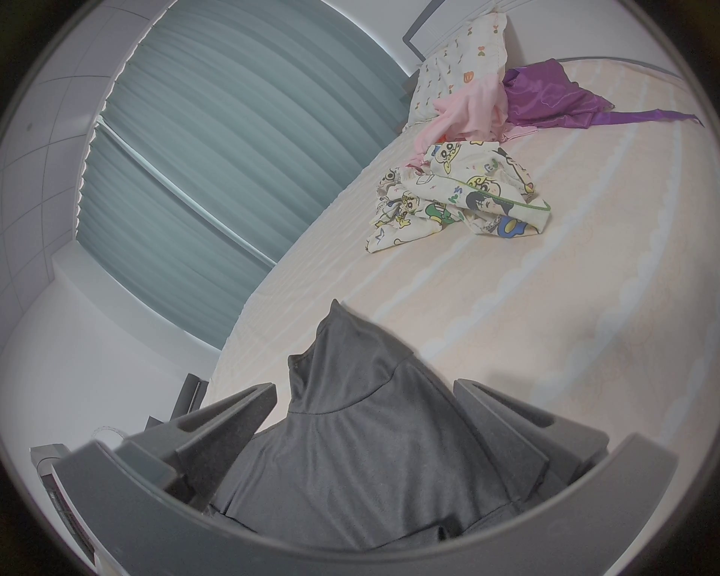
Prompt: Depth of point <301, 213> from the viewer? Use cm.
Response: ~142.0 cm.

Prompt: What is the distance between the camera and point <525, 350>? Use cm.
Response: ~10.0 cm.

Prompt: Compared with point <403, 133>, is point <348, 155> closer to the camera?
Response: Nope.

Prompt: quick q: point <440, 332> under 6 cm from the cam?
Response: Nope.

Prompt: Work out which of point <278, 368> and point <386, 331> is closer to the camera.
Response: Point <386, 331>.

